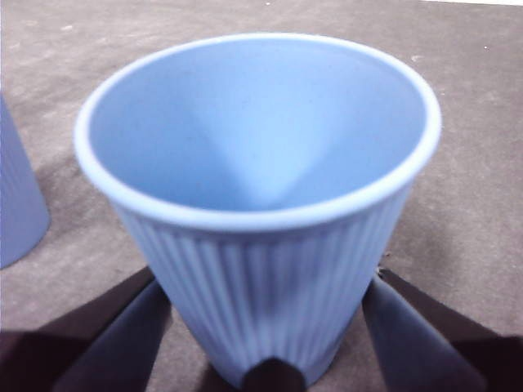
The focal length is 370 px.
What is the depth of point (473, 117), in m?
0.267
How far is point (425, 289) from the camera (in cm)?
16.5
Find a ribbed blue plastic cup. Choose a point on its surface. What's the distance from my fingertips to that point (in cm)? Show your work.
Where the fingertips would meet: at (267, 265), depth ≈ 13.4 cm
Ribbed blue plastic cup: at (262, 228), depth ≈ 6.0 cm
Ahead = object depth - fingertip depth = 6.0 - 13.4 = -7.4 cm
Right of the fingertips ≈ -0.1 cm
Down from the fingertips ≈ -2.0 cm
Total distance = √(ahead² + right² + down²) = √((-7.4)² + (-0.1)² + (-2.0)²) = 7.7 cm
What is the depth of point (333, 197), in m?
0.125
